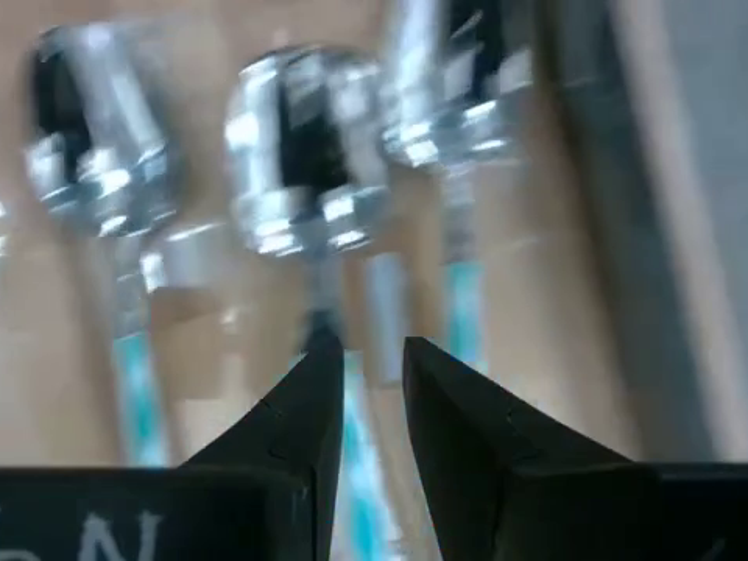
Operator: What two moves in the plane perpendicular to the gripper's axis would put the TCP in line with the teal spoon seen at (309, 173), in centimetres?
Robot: left: 1.8 centimetres and up: 3.4 centimetres
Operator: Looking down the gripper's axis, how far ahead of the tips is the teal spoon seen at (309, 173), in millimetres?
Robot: 42 millimetres
